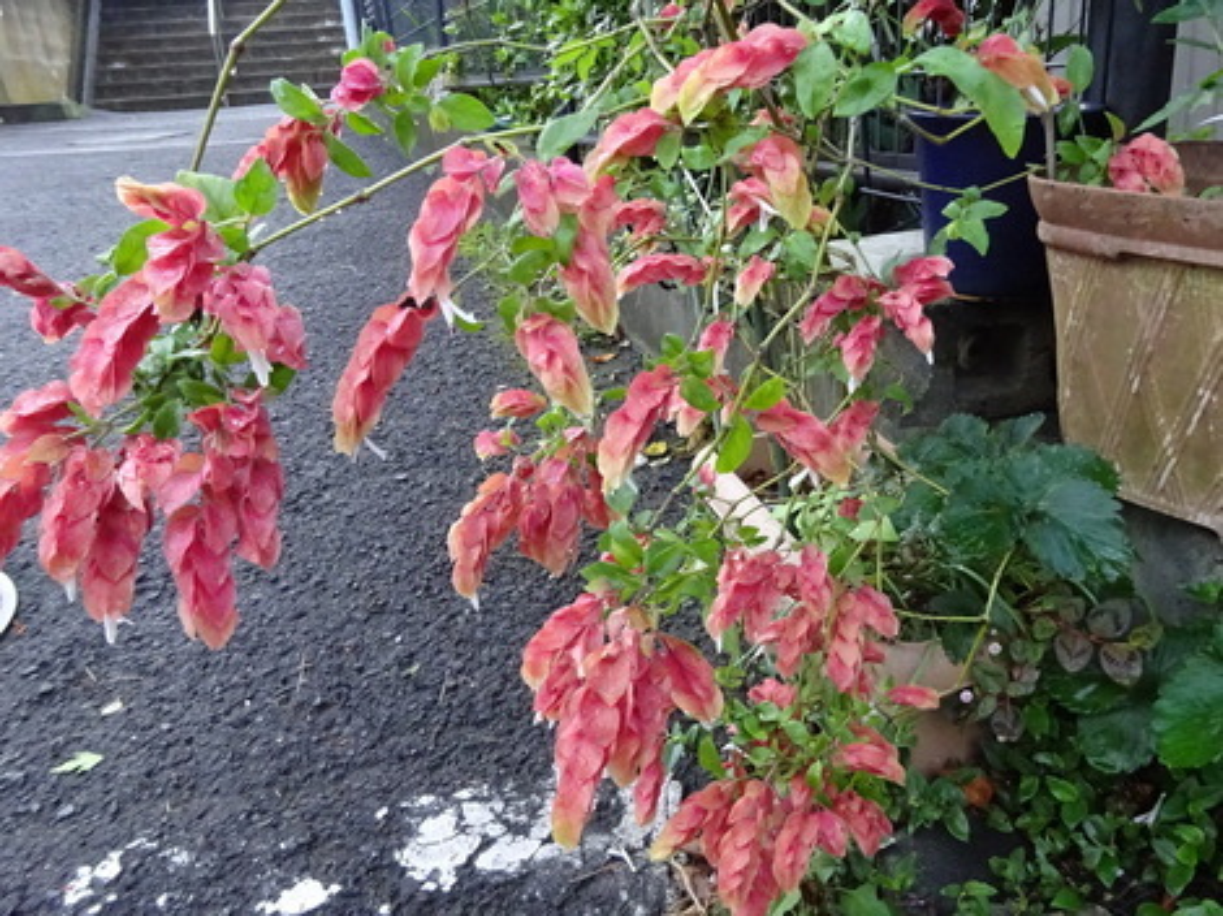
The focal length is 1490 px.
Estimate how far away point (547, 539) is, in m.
0.835
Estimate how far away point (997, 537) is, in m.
0.852
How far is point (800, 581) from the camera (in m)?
0.799
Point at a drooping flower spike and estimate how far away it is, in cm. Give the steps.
Pixel: (376, 368)
Edge pixels: (336, 448), (409, 297)
Size in the image = √((409 − 336)² + (448 − 297)²) = 168 px
True size ≈ 7.3 cm
Distance from the camera = focal length × true size / size in the image = 1490 × 7.3 / 168 = 64.7 cm
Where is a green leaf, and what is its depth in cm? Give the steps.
Pixel: (982, 92)
Edge pixels: (932, 48), (1021, 134)
Size in the image = √((1021 − 932)² + (134 − 48)²) = 124 px
True size ≈ 5.6 cm
Distance from the camera = focal length × true size / size in the image = 1490 × 5.6 / 124 = 67.3 cm
